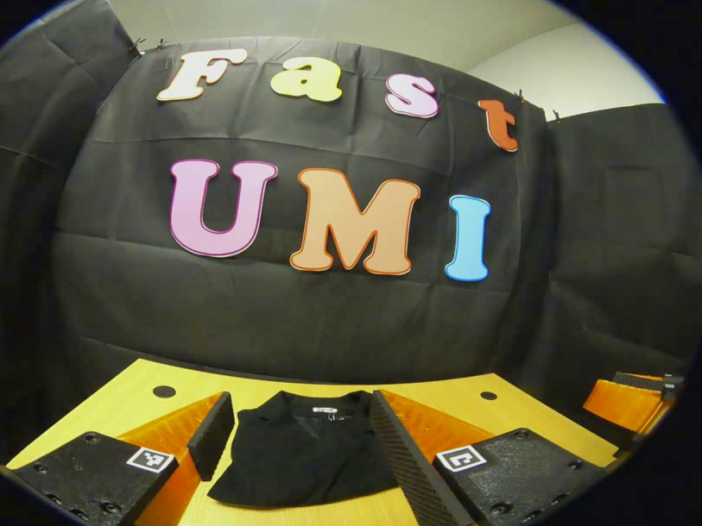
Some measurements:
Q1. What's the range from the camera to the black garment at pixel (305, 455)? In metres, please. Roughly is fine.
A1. ~0.34 metres

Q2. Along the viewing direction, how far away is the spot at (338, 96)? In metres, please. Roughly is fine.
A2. ~0.72 metres

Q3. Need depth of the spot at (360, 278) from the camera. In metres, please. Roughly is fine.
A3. ~0.70 metres

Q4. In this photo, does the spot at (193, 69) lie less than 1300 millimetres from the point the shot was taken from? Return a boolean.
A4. true

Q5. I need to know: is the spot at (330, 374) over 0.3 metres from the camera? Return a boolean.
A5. true

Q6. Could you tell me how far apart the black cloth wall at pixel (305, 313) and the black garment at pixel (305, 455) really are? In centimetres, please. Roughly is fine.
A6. ~40 centimetres

